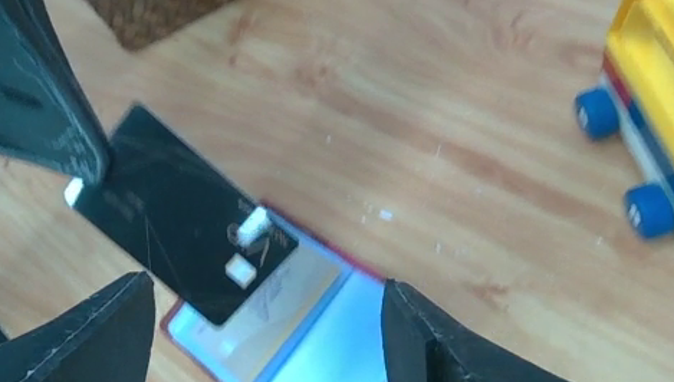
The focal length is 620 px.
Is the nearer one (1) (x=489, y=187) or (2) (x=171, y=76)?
(1) (x=489, y=187)

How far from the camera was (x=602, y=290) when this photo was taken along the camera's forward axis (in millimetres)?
317

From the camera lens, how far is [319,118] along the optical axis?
41.9 centimetres

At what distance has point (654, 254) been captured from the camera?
31.8cm

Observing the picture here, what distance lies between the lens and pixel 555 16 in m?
0.406

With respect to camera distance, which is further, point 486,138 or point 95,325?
point 486,138

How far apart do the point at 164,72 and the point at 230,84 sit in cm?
6.5

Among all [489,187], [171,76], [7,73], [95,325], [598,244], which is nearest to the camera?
[95,325]

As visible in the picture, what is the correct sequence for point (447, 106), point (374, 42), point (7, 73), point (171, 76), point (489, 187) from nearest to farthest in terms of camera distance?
point (7, 73)
point (489, 187)
point (447, 106)
point (374, 42)
point (171, 76)

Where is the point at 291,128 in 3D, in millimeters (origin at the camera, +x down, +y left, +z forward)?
(-42, 32, 422)

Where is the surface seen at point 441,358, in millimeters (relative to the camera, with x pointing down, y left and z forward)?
(25, -16, 93)

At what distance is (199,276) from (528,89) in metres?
0.241

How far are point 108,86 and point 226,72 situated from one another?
0.108m

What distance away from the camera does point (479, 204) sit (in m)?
0.357

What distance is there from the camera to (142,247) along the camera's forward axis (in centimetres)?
24.2

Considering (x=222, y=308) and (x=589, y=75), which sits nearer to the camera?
(x=222, y=308)

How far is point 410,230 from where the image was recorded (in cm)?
36.1

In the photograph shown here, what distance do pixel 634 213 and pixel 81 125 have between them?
0.261 meters

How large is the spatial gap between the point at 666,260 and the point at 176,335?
0.268 metres

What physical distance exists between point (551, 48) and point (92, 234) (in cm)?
33.0

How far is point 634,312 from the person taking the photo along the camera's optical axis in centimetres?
30.8

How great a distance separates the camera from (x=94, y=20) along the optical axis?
544 mm

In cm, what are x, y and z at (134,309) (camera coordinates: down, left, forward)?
(2.5, 4.3, 12.6)
